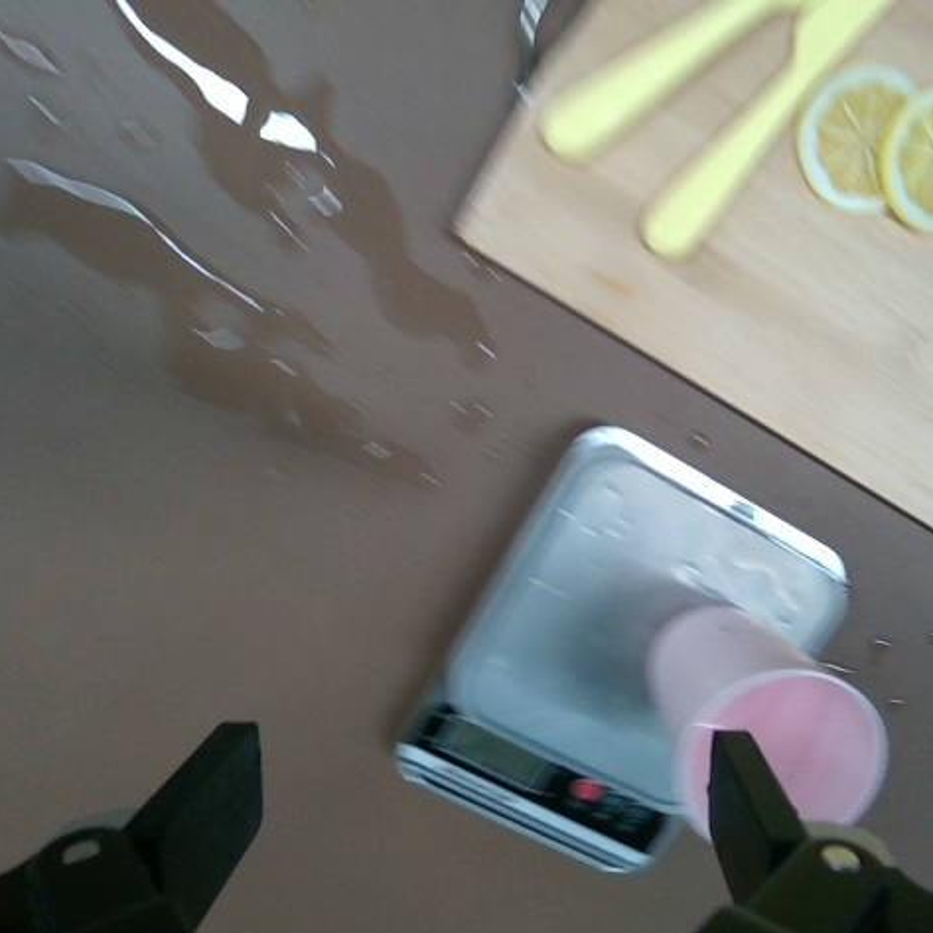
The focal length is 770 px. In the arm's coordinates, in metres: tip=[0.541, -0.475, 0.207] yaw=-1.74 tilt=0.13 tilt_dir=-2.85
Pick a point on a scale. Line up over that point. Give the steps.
Scale: at (569, 590)
Spot straight below the gripper: (487, 521)
Gap right in the image ~ 0.036 m
Gap up in the image ~ -0.024 m
Image right, in the arm's axes = (cos(yaw), sin(yaw)) = (cos(-1.74), sin(-1.74)) = (-0.168, -0.986)
Image up, in the arm's axes = (-sin(yaw), cos(yaw)) = (0.986, -0.168)
Move = gap right * image right + gap up * image up = 0.036 * (-0.168, -0.986) + (-0.024) * (0.986, -0.168) = (-0.030, -0.031) m
Goal = tip + move = (0.541, -0.475) + (-0.030, -0.031) = (0.511, -0.506) m
Length of the move = sqrt((-0.030)**2 + (-0.031)**2) = 0.043 m
Lined up to begin with (within 0.02 m)? 0.043 >= 0.02, so no
